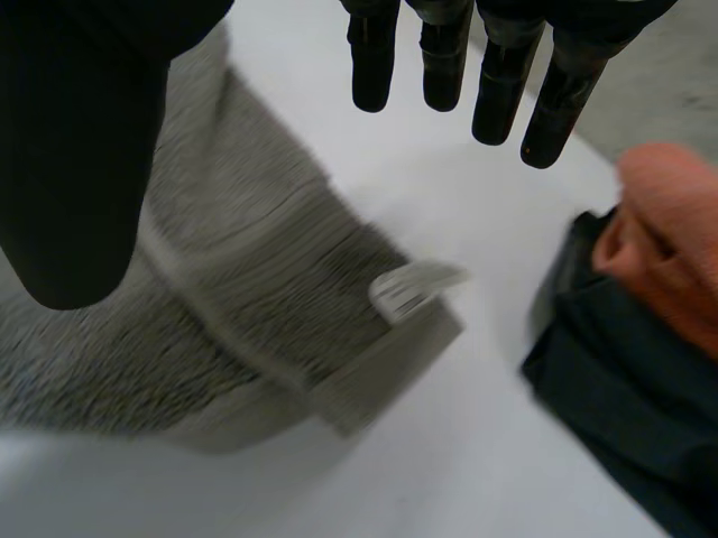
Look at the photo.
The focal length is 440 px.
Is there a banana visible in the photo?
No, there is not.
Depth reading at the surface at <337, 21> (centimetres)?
42.6
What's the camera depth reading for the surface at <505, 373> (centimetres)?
23.9
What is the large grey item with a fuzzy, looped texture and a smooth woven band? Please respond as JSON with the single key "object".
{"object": "towel"}
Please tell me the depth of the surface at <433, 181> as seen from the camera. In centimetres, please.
32.7
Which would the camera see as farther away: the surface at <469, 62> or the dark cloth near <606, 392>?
surface at <469, 62>
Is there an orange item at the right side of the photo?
Yes, there is.
